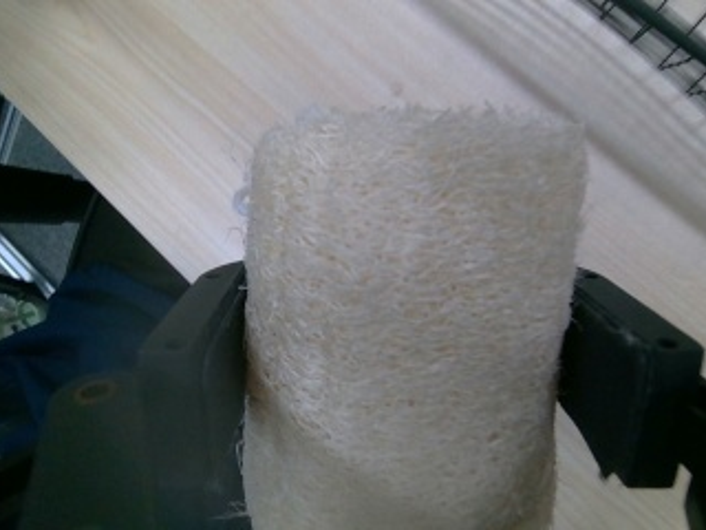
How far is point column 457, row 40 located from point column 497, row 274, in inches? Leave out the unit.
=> 6.2
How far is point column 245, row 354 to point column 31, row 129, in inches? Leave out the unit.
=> 52.5
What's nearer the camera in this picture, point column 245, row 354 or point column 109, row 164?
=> point column 245, row 354
